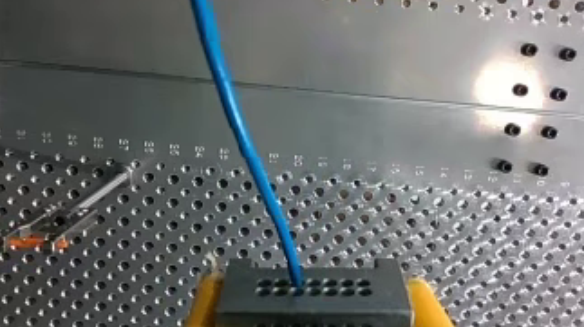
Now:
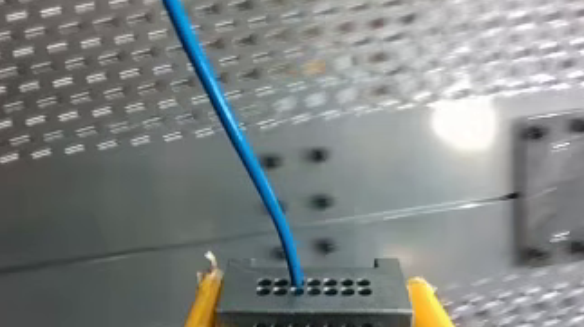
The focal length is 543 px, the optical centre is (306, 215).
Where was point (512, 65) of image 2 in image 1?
out of view
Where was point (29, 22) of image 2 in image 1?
out of view
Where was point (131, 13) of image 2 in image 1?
out of view
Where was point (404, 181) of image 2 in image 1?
out of view
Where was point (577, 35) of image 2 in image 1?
out of view
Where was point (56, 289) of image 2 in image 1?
[327, 115]
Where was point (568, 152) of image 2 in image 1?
out of view
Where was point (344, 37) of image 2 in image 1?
out of view
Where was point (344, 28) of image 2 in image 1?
out of view
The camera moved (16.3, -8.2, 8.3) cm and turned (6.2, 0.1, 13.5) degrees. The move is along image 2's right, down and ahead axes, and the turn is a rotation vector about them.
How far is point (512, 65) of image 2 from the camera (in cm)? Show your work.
Match in image 1: out of view, so can't triangulate
Depth by eye ≈ 34.6 cm
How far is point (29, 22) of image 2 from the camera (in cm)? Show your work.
Match in image 1: out of view, so can't triangulate
Depth by eye ≈ 32.2 cm
